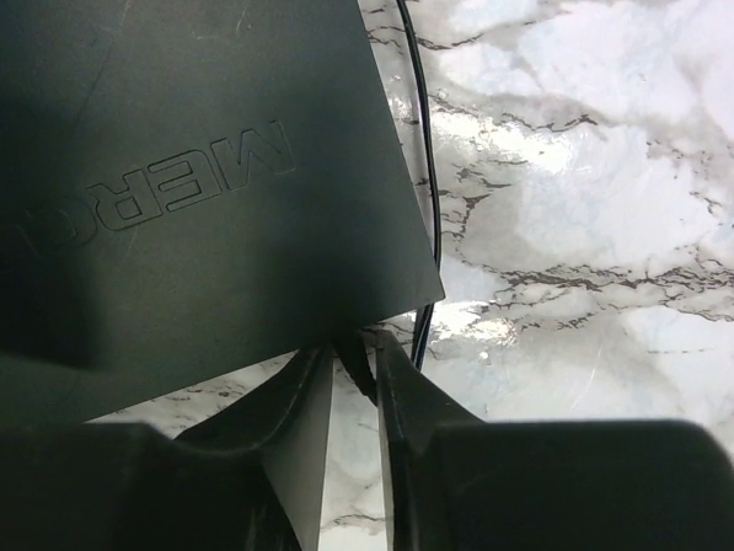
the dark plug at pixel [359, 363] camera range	6 in
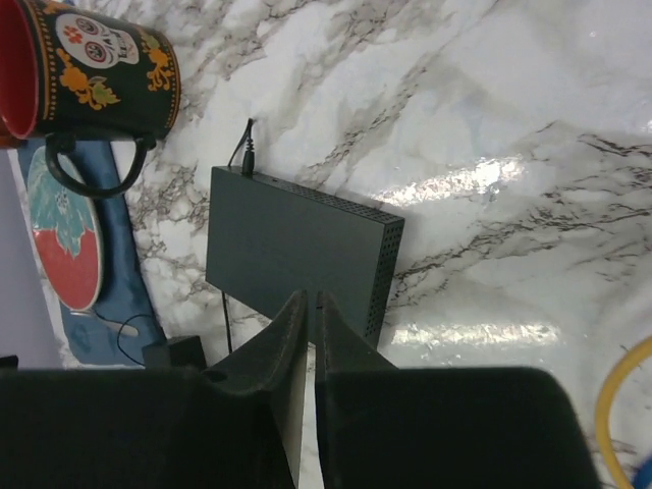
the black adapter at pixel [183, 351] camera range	15 in
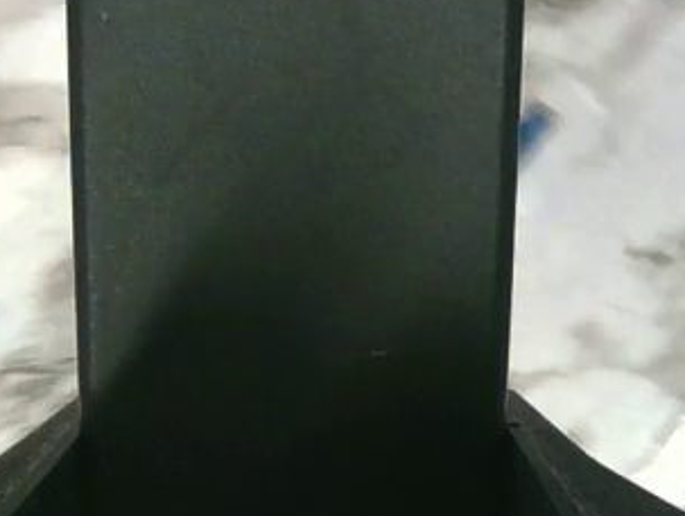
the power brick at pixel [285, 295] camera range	5 in
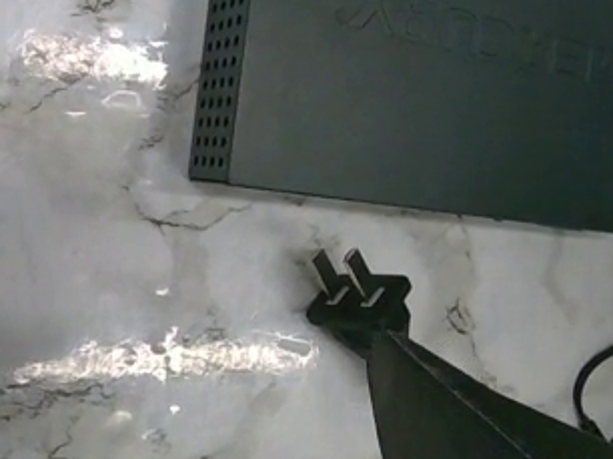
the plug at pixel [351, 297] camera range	9 in
